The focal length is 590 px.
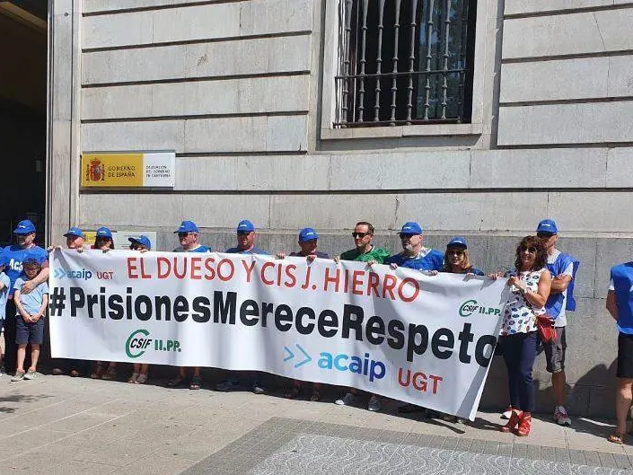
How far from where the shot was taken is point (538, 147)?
684 cm

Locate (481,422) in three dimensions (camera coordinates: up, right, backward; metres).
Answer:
(-1.81, 1.61, -5.73)

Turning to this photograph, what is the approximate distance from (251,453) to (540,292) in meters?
2.84

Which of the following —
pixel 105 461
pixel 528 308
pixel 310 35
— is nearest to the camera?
pixel 105 461

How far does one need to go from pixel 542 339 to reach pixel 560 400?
30.8 inches

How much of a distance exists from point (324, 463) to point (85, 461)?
177 cm

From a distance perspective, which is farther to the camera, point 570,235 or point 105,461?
point 570,235

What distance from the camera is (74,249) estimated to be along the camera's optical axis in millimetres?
7283

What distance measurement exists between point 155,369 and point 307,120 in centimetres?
373

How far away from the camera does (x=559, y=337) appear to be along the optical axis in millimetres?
5844

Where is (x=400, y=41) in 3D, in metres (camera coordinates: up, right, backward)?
(2.61, 1.12, -7.85)

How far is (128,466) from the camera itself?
432 centimetres

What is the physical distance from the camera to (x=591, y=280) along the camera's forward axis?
6366 mm

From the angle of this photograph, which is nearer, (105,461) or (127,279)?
(105,461)

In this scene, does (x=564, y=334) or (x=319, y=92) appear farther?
(x=319, y=92)

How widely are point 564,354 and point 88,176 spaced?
7.00m

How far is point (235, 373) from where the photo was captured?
6.86m

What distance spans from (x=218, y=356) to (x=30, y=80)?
34.2 ft

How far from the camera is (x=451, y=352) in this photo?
5613 millimetres

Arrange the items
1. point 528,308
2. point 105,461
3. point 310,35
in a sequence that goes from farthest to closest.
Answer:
point 310,35, point 528,308, point 105,461

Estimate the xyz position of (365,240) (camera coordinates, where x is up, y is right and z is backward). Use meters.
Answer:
(-0.03, 0.53, -6.35)

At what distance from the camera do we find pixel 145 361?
22.5 feet

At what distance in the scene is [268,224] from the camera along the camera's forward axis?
7.98 metres
